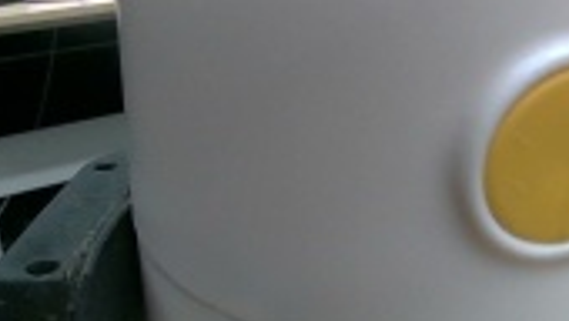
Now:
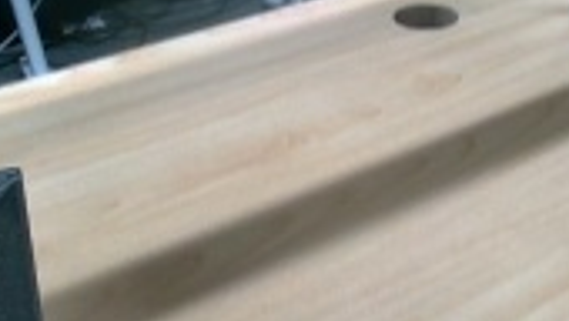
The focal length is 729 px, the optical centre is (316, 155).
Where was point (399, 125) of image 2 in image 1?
out of view
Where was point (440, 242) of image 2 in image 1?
out of view
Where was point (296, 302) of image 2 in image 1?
out of view
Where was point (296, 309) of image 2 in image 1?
out of view
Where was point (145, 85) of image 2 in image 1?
out of view
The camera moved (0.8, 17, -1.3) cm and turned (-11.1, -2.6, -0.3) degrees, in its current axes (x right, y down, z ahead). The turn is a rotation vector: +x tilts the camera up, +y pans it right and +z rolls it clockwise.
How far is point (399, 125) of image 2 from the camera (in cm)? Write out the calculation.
Match in image 1: out of view, so can't triangulate
Depth by eye: about 41.9 cm
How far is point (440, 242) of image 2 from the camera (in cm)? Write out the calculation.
Match in image 1: out of view, so can't triangulate
Depth by eye: about 33.3 cm
